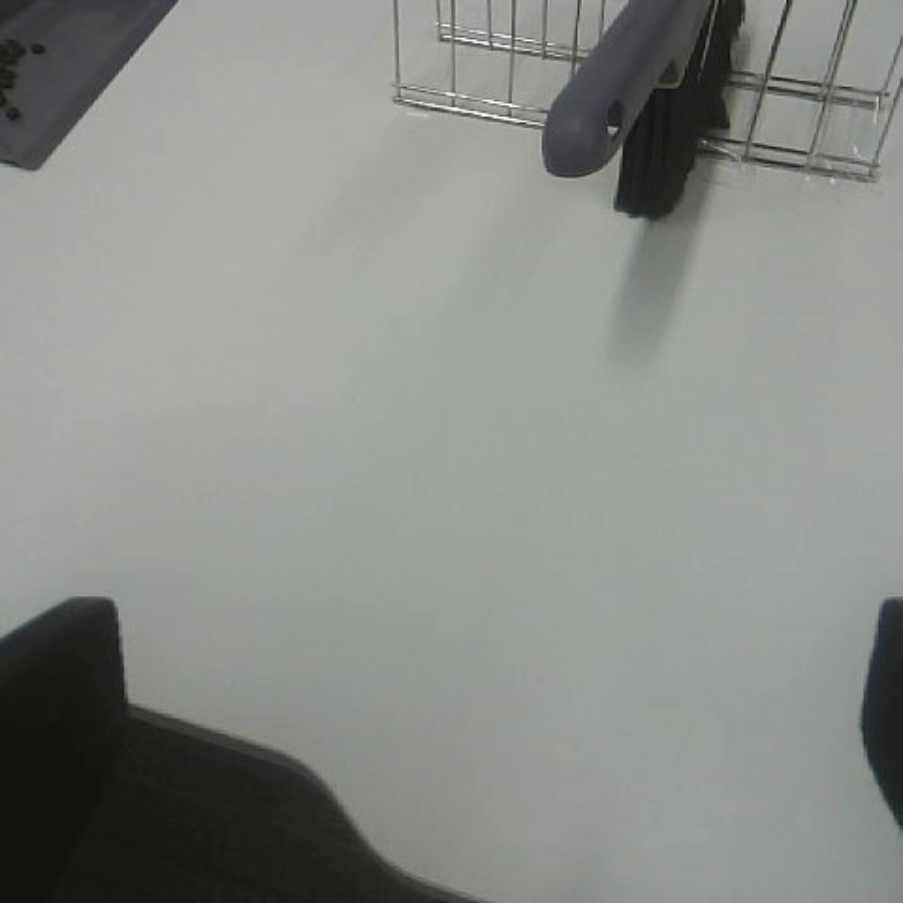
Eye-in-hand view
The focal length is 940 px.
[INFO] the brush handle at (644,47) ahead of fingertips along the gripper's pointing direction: 331 millimeters.
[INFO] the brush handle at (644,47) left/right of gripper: Right.
